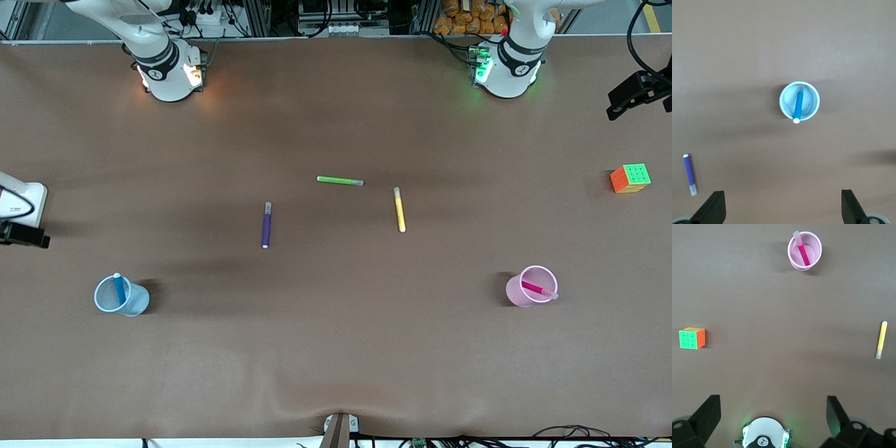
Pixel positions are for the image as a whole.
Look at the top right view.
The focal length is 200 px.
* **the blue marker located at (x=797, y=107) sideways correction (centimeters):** 1.6 right
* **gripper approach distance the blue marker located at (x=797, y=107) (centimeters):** 31.0
